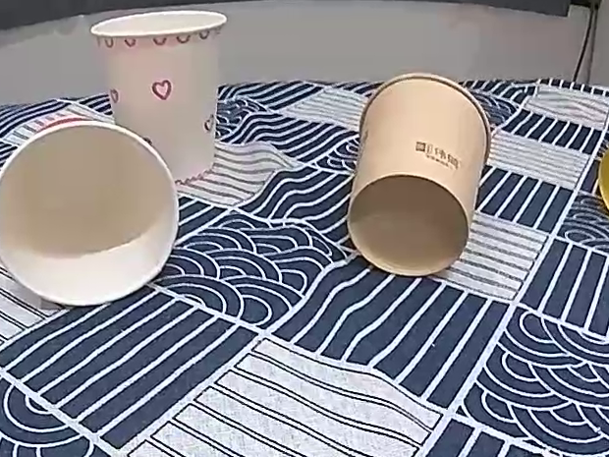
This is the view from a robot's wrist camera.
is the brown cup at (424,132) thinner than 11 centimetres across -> Yep
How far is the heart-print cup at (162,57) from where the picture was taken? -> 28.6 centimetres
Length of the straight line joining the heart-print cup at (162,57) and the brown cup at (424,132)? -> 13.5 centimetres
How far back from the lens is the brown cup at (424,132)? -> 24.2 centimetres
